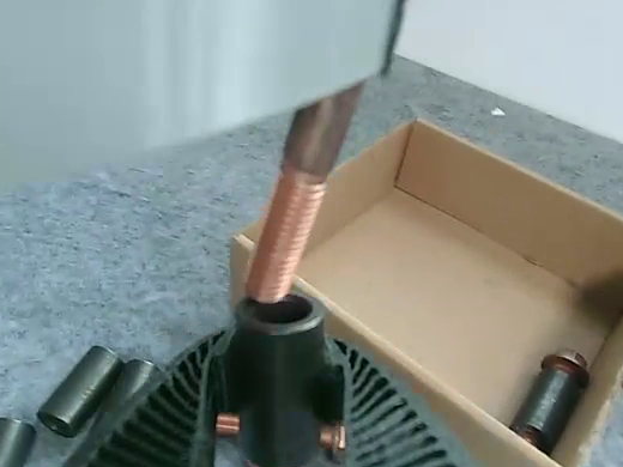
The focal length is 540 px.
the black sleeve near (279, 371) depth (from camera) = 10 centimetres
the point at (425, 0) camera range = 46 centimetres
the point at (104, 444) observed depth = 8 centimetres
